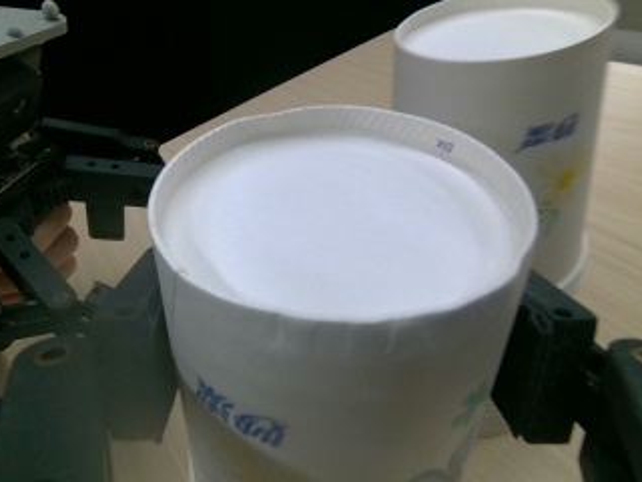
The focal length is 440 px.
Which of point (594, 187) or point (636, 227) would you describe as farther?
point (594, 187)

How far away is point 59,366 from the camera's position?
0.191 ft

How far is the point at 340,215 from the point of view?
74mm

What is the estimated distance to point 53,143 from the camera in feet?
0.614

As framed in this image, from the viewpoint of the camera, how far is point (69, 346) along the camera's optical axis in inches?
2.44

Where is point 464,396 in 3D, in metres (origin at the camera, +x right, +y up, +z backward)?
(0.021, -0.023, -0.067)

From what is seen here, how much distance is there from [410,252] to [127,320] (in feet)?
0.150

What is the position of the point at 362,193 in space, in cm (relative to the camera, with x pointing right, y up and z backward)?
(0.7, 0.8, -7.9)

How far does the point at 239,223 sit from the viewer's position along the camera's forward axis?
71 mm

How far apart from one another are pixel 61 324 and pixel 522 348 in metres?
0.144

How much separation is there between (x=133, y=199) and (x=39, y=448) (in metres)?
0.170

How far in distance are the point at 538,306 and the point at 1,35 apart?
195 millimetres

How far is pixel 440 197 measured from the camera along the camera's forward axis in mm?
79

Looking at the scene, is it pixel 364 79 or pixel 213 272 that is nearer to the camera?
pixel 213 272

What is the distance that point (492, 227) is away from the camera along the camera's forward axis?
0.242 feet

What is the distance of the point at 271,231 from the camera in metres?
0.070

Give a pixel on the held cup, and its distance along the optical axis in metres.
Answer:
(340, 302), 0.061 metres

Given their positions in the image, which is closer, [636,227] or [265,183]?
[265,183]
